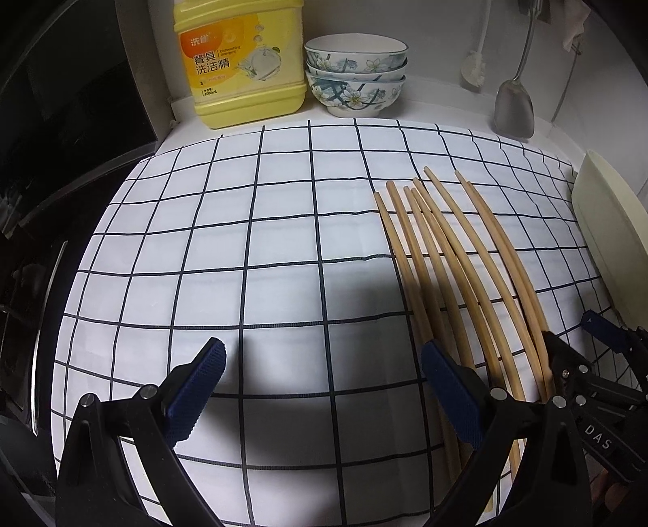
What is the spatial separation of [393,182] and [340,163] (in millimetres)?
49

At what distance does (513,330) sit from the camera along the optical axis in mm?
127

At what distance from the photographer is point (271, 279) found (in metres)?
0.148

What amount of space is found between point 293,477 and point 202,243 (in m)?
0.158

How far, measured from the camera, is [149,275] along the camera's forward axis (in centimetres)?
14.7

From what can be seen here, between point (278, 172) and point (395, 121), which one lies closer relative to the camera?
point (278, 172)

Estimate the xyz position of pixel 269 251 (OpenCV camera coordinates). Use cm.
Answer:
(-3.6, -1.2, 15.8)

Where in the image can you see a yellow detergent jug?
(239, 61)

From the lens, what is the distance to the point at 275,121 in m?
0.261

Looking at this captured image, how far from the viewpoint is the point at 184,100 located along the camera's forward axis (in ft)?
0.853

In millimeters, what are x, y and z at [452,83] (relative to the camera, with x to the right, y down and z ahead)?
(210, -306, 279)

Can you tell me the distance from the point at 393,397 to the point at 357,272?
0.248ft

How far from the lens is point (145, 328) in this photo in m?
0.128

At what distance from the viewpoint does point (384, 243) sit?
0.526 feet

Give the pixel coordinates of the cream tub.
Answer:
[608,226]

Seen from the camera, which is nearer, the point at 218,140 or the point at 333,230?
the point at 333,230

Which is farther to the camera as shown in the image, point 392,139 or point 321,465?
point 392,139

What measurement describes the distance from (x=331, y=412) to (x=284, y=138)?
0.227m

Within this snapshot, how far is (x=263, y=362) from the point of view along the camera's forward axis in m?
0.123
